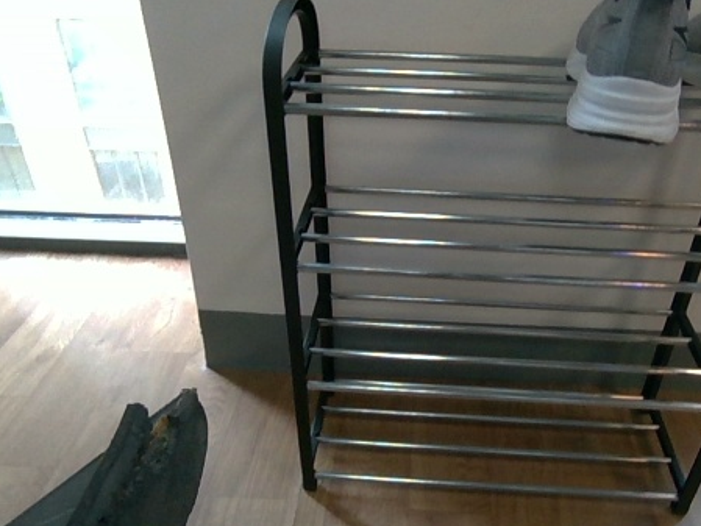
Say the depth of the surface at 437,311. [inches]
about 33.5 inches
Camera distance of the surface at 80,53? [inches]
about 48.2 inches
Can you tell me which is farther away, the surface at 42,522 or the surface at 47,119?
the surface at 47,119
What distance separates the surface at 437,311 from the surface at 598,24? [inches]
about 18.3 inches
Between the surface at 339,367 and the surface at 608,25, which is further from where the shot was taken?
the surface at 339,367
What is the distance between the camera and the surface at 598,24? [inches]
about 18.4 inches
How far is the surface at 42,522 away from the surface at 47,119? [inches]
about 55.1 inches
